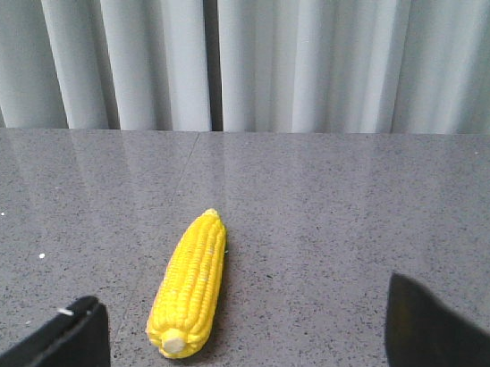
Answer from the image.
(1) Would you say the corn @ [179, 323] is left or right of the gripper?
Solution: Left.
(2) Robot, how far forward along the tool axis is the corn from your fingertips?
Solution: 166 millimetres.
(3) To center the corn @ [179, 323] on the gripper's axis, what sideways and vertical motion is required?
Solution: 48 millimetres left, 119 millimetres down.
